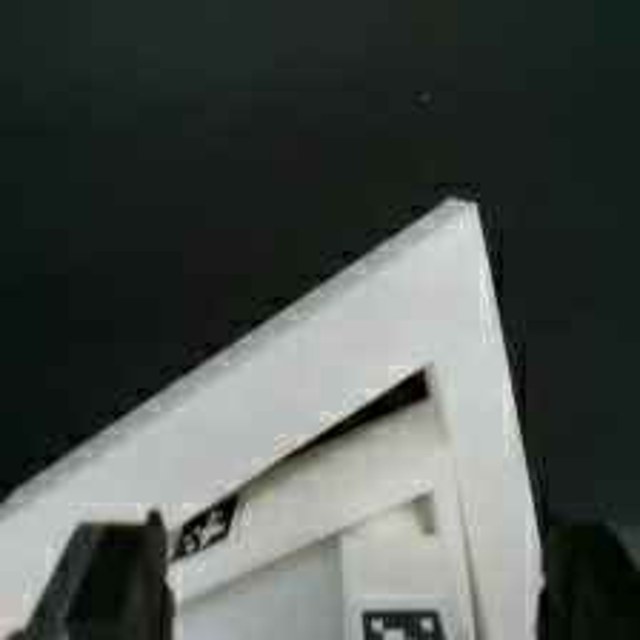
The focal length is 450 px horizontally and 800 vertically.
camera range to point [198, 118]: 153 mm
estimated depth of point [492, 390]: 131 mm
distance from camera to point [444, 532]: 131 mm
